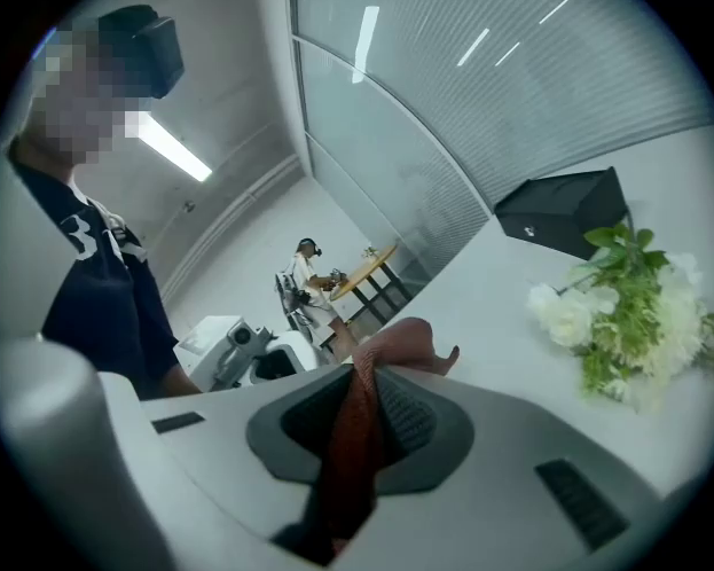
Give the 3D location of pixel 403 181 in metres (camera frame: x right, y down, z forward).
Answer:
(0.339, -0.758, 1.123)

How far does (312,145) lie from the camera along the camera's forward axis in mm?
1754

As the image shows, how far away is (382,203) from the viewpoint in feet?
5.290

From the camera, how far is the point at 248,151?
195.8 centimetres

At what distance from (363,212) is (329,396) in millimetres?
2302

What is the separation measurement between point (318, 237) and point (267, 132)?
72.19 inches

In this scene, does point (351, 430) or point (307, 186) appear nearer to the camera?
point (351, 430)

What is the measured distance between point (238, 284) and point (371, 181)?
107.82 inches

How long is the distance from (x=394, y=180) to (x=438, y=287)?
1.118 m

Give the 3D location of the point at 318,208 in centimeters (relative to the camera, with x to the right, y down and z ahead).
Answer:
(-67.7, -132.7, 279.8)

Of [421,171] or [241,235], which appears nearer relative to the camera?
[421,171]

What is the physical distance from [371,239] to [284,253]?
1.479m

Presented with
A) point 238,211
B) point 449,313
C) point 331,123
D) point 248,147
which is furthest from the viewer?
point 238,211

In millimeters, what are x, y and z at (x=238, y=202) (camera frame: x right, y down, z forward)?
(-1960, -1354, 2395)

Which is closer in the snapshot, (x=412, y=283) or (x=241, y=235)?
(x=412, y=283)

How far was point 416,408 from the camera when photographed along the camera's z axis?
63 mm

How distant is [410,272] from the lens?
2.283 meters

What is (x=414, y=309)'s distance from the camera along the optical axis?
0.432 metres

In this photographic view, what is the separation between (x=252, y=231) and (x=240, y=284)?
973mm

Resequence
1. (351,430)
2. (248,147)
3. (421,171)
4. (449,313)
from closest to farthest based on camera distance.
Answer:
(351,430), (449,313), (421,171), (248,147)

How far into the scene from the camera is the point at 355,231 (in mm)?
2834

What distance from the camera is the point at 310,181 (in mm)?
2769

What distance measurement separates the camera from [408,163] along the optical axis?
94.5cm
